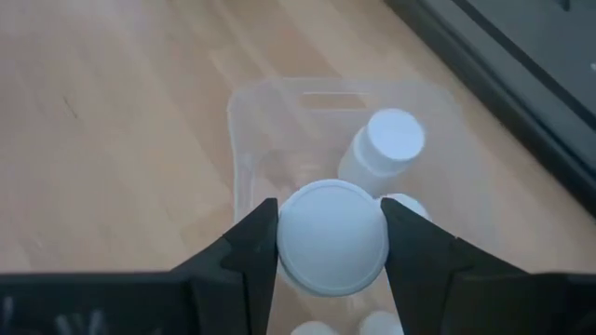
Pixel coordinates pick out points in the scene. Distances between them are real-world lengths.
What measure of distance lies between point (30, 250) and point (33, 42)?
0.606 feet

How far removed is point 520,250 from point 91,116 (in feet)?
1.197

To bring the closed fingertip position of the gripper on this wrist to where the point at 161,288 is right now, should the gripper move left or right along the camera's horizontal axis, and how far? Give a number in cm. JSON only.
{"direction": "left", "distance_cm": 2.6}

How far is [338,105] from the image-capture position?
0.271 metres

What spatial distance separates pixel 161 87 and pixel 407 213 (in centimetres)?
24.2

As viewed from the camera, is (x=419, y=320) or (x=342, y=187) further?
(x=342, y=187)

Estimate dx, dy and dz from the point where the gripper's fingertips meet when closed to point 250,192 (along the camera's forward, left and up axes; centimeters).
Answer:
(12.8, 4.7, 0.0)

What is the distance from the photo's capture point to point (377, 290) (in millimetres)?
219

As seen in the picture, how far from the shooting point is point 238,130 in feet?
0.833

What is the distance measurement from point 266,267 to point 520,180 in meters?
0.271

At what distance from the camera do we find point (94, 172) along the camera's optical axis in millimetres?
231

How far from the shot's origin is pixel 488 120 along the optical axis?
280 millimetres

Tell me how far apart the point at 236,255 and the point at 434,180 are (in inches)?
9.00

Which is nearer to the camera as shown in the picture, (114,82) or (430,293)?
(430,293)

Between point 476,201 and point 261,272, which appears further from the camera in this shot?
point 476,201

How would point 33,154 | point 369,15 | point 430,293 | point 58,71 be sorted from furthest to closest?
point 369,15, point 58,71, point 33,154, point 430,293

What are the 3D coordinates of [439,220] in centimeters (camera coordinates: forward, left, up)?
(24.3, -11.5, -4.2)

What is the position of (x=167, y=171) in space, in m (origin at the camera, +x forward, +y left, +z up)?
(0.237, 0.102, -0.003)

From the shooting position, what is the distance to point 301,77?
0.910 ft

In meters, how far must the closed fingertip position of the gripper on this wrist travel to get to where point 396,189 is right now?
0.155

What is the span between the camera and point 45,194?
0.223 metres

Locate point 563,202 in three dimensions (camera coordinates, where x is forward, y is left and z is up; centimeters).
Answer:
(25.8, -23.0, -2.9)

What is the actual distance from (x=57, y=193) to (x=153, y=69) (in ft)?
0.413

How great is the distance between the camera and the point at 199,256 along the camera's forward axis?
66 millimetres

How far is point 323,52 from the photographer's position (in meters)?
0.289

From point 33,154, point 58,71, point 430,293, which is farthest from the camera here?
point 58,71

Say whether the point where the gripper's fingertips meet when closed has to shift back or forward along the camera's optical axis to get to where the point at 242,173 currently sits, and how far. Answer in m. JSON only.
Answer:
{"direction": "forward", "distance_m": 0.133}
